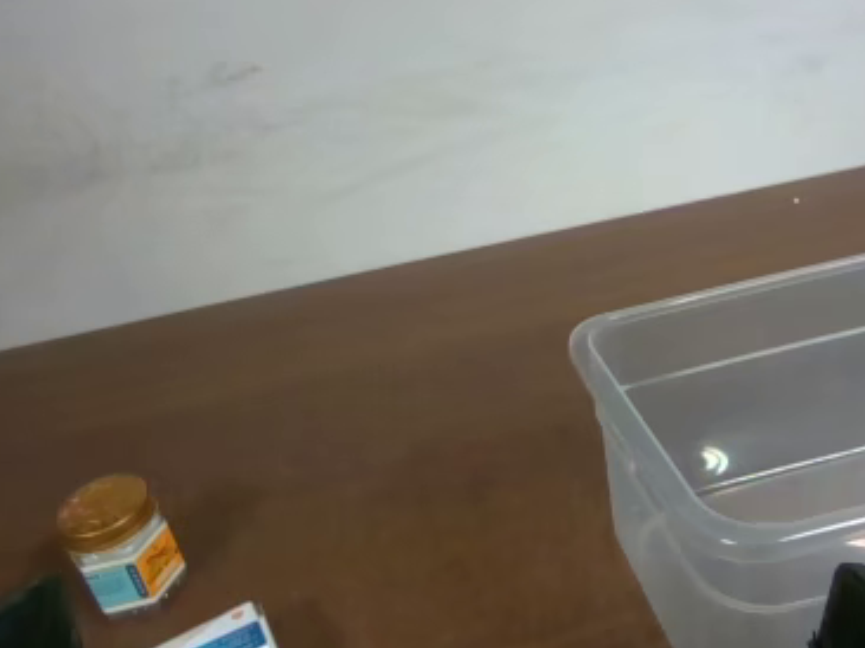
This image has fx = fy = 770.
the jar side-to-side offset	Left 5.5 in.
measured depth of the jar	12.3 in.
